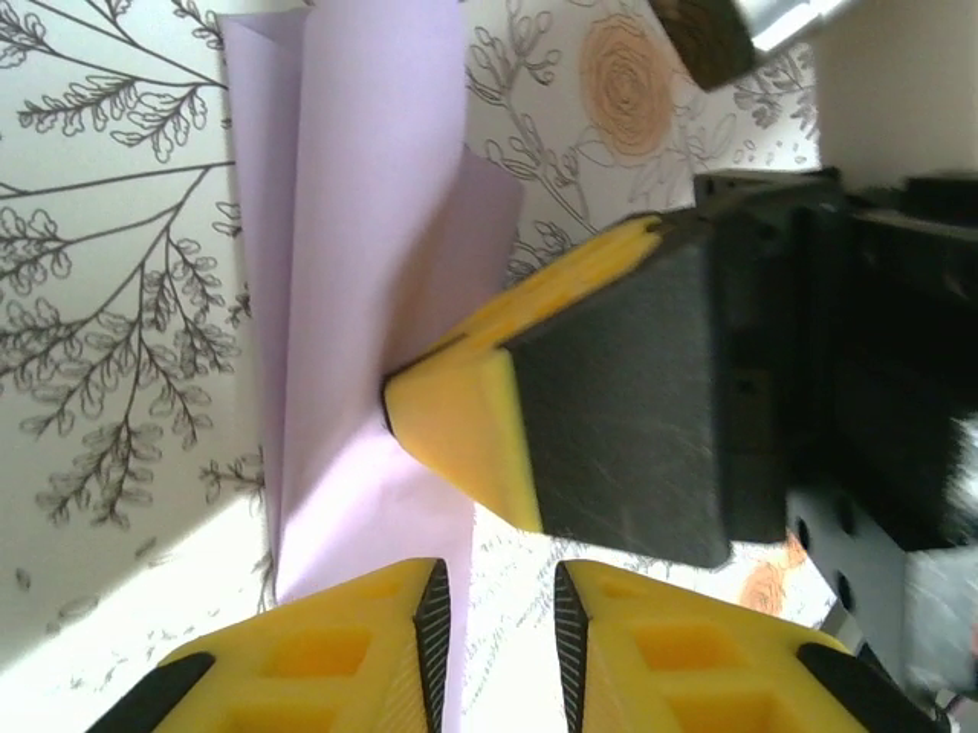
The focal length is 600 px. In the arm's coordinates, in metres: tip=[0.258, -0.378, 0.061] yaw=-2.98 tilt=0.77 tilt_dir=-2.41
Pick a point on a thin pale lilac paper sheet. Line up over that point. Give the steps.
Thin pale lilac paper sheet: at (382, 228)
Where the gripper would land: (372, 517)
Error right in the image ≈ -0.001 m
Error up in the image ≈ 0.060 m
Image right, in the arm's axes = (cos(yaw), sin(yaw)) = (cos(-2.98), sin(-2.98)) = (-0.987, -0.161)
Image up, in the arm's axes = (-sin(yaw), cos(yaw)) = (0.161, -0.987)
Move = error right × image right + error up × image up = -0.001 × (-0.987, -0.161) + 0.060 × (0.161, -0.987) = (0.011, -0.059) m
New position = tip + move = (0.258, -0.378) + (0.011, -0.059) = (0.269, -0.437) m
Length of the move = √(0.011² + (-0.059)²) = 0.060 m
Already lined up (within 0.02 m)? 0.060 ≥ 0.02, so no
